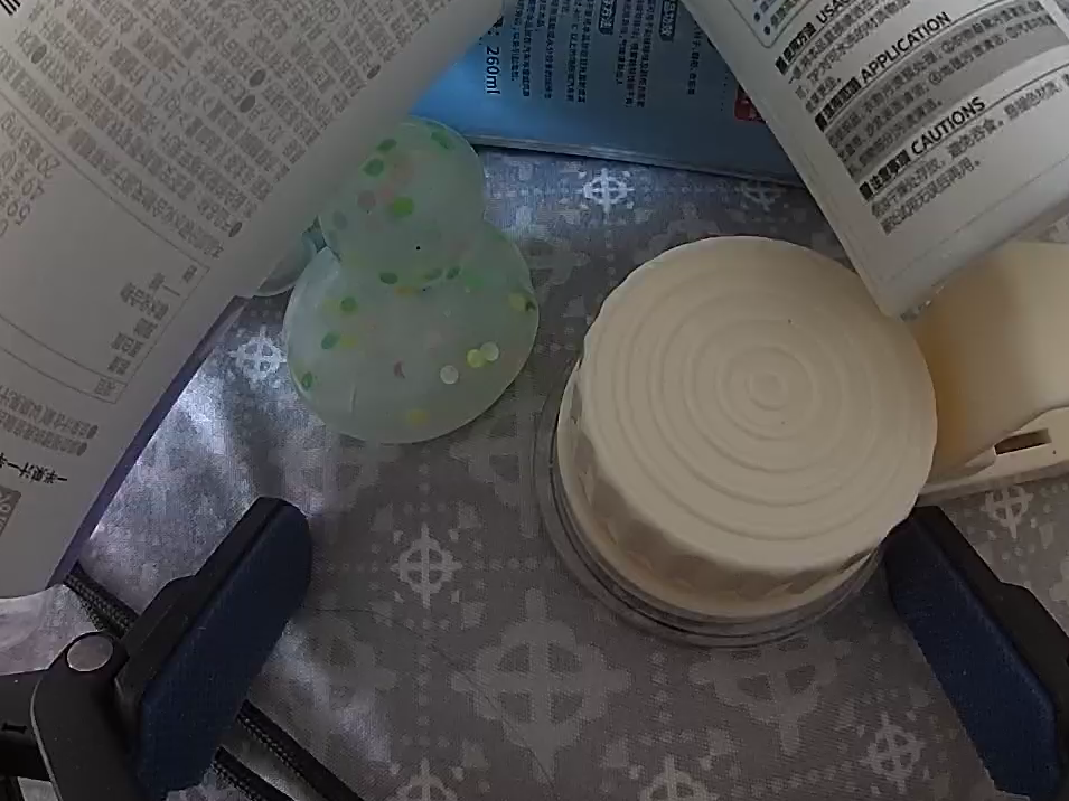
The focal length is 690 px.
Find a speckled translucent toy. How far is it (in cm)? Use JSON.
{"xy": [413, 303], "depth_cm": 10.6}
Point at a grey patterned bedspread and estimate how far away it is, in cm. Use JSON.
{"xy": [480, 672], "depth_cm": 8.6}
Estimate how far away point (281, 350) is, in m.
0.114
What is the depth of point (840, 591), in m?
0.093
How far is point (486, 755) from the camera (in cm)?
7.9
